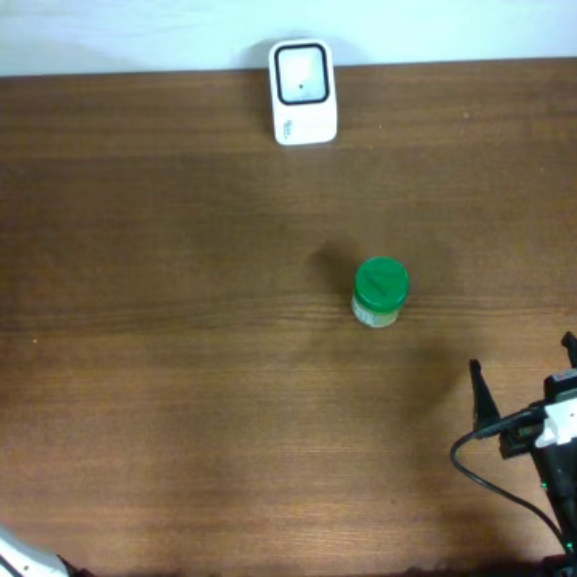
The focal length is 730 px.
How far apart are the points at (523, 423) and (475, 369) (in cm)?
7.8
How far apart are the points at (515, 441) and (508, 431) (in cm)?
1.1
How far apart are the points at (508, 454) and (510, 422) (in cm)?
5.3
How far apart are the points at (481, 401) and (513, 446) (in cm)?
5.1
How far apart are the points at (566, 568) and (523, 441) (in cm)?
11.6
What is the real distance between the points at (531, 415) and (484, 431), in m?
0.047
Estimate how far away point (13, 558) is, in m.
0.646
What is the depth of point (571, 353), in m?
0.761
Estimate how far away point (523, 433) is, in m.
0.701
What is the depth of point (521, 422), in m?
0.699
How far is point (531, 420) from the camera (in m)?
0.698
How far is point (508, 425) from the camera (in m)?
0.699
